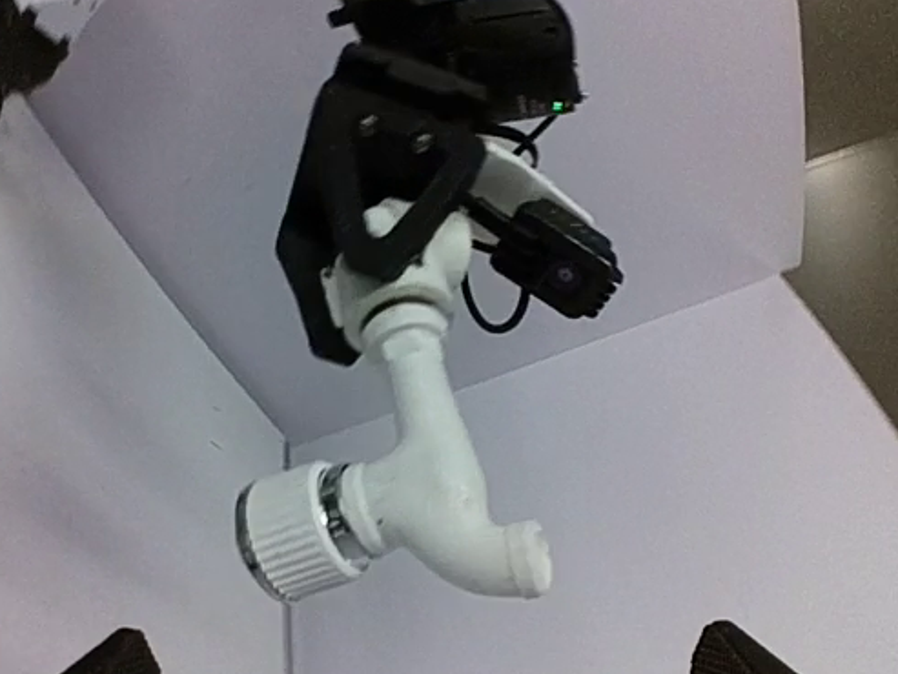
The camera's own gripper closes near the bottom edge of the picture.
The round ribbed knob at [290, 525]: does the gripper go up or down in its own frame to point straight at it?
down

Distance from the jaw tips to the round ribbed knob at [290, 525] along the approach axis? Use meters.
approx. 0.061 meters

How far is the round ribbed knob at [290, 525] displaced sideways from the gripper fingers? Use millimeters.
left 38 millimeters

